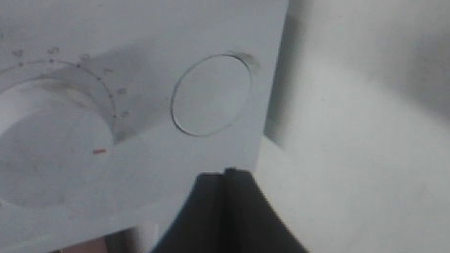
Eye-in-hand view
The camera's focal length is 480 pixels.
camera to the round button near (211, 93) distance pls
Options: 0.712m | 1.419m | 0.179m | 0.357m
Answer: 0.179m
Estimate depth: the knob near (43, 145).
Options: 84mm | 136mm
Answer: 136mm
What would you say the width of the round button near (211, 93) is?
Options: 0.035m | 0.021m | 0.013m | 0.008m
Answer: 0.035m
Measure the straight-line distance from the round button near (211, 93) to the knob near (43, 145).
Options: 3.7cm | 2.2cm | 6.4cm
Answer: 6.4cm
